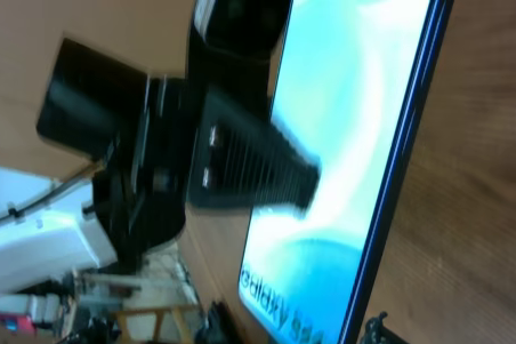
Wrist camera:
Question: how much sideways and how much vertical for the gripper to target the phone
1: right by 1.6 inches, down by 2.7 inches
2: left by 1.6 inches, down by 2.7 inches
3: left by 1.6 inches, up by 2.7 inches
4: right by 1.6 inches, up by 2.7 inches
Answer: 4

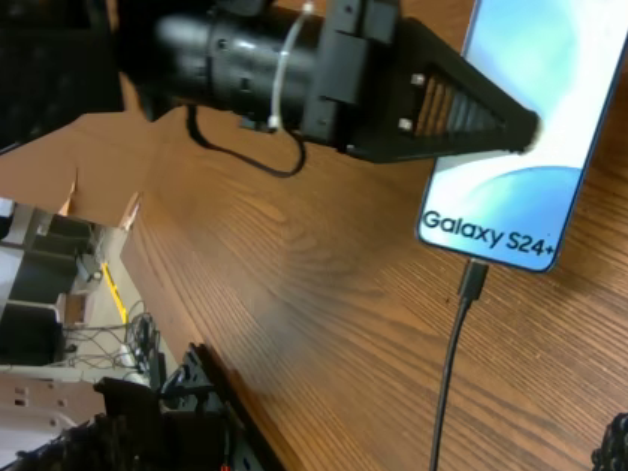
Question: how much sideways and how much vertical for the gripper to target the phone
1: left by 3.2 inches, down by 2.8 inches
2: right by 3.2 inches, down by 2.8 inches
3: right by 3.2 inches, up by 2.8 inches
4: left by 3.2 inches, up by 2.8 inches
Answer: 3

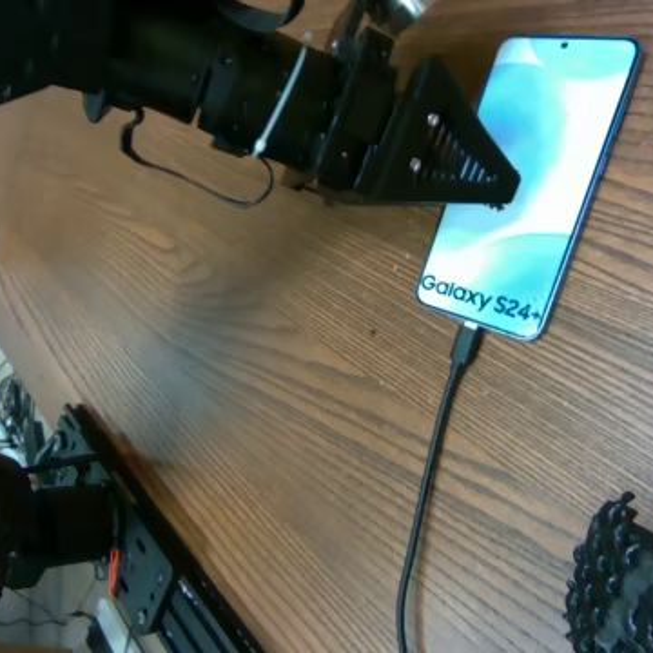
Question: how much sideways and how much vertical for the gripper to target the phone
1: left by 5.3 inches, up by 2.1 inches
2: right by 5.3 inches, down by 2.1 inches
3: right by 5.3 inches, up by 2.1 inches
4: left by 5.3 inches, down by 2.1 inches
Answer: 3

